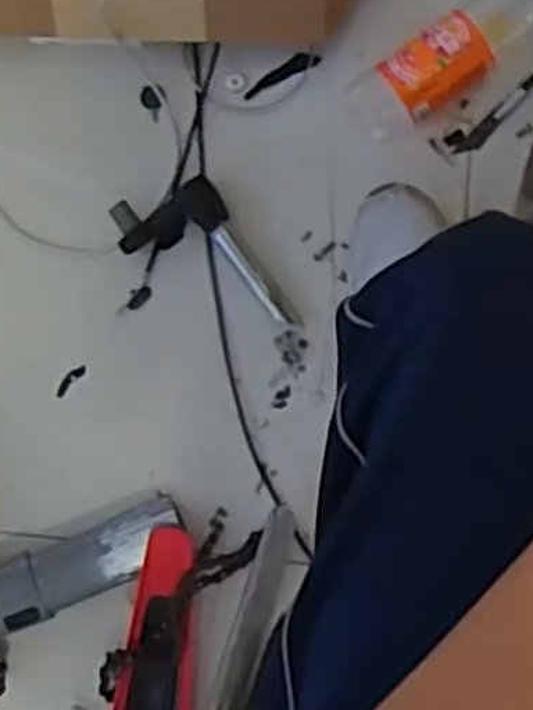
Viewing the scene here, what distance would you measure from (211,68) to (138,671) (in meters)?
0.55

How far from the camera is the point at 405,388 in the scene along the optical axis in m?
0.39

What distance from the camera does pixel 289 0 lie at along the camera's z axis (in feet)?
2.84

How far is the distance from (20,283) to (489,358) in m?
0.60

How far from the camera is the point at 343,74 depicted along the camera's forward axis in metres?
0.88

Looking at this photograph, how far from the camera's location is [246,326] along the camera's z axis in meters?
0.90

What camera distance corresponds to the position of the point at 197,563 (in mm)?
892

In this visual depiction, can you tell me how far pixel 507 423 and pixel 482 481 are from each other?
2.7cm

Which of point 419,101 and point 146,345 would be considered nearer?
point 419,101

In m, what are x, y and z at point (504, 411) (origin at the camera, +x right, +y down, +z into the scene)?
(0.098, 0.022, 0.410)

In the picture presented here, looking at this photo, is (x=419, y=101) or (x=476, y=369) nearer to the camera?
(x=476, y=369)

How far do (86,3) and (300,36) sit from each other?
19.6 centimetres

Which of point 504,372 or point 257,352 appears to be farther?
point 257,352

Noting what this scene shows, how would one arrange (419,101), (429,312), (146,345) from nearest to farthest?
(429,312), (419,101), (146,345)

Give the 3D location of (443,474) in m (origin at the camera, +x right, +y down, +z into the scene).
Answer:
(0.070, 0.047, 0.396)

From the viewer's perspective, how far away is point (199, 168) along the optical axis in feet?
2.93

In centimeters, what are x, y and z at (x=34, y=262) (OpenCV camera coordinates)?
(-21.9, -8.7, 90.6)

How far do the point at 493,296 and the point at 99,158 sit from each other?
570 mm

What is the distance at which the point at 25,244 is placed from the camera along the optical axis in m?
0.91

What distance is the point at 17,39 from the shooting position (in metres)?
0.90

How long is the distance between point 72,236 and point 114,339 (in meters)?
0.10

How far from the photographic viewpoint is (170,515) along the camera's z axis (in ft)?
2.95

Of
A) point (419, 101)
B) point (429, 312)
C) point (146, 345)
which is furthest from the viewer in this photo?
point (146, 345)
